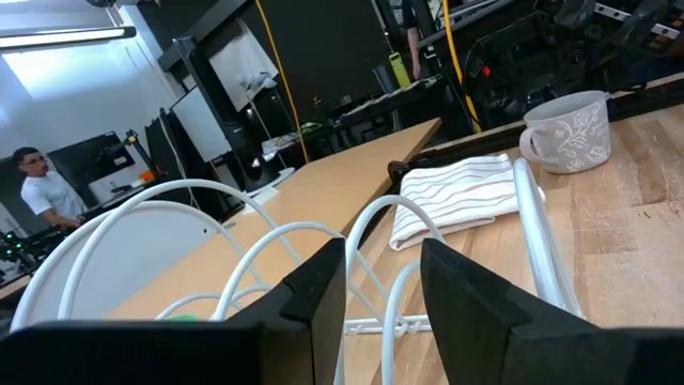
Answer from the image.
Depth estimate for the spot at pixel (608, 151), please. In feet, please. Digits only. 1.5
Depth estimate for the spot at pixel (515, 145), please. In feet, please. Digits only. 2.1
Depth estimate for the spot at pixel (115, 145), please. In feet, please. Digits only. 10.8
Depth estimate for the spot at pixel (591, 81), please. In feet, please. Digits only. 2.0
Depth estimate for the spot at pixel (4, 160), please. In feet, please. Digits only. 9.3
